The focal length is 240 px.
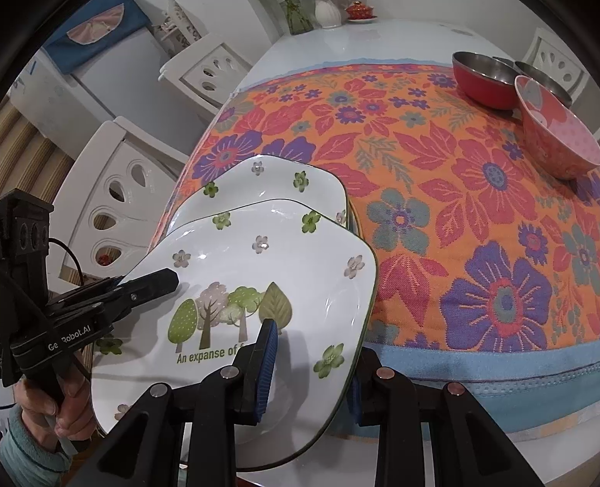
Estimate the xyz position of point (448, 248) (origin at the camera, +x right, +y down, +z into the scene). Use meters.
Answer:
(0.119, 0.001, 0.165)

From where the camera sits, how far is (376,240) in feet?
0.618

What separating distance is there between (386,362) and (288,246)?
0.108m

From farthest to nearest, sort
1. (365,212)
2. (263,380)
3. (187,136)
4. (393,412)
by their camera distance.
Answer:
(187,136)
(365,212)
(263,380)
(393,412)

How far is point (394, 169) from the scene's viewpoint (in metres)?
0.215

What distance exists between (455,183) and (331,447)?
10.06 inches

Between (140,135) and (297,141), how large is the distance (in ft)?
1.192

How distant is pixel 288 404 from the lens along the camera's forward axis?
0.304ft

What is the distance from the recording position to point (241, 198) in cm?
21.9

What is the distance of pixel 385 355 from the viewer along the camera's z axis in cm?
14.6

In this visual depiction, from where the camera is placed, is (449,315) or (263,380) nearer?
(263,380)

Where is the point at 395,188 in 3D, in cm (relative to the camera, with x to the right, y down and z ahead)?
(8.8, -5.3, 20.6)

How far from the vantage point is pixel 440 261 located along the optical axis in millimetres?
162

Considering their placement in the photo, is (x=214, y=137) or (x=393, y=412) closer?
(x=393, y=412)

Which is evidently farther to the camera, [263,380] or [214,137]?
[214,137]

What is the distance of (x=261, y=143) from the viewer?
301 millimetres

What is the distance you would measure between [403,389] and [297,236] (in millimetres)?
119

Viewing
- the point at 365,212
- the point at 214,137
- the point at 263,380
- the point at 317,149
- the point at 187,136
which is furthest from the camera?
the point at 187,136

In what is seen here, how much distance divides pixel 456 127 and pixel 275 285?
274 mm

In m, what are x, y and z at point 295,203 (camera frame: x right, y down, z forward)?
(-0.003, -0.030, 0.175)

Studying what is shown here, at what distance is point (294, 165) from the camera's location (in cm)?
20.0

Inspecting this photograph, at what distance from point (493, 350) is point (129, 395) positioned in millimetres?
266

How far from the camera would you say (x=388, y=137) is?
23.8cm
